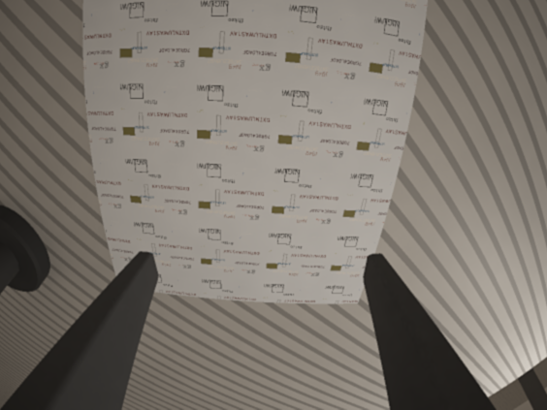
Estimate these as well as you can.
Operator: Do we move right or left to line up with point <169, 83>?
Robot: In the photo, point <169, 83> is found to the left of the gripper.
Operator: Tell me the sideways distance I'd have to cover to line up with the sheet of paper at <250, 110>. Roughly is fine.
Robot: The sideways correction needed to align the end effector with the sheet of paper is 1 cm to the left.
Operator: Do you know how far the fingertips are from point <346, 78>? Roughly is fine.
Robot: The gap between the jaw tips and point <346, 78> is about 13 cm.
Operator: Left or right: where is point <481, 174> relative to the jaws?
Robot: With the gripper as reference, point <481, 174> sits to the right.
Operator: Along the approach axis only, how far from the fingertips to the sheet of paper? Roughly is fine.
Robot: The gripper's remaining advance to be level with the sheet of paper is 11 cm.
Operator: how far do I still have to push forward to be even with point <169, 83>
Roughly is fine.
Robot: Measured along the approach axis, the fingertips are short of point <169, 83> by 11 cm.
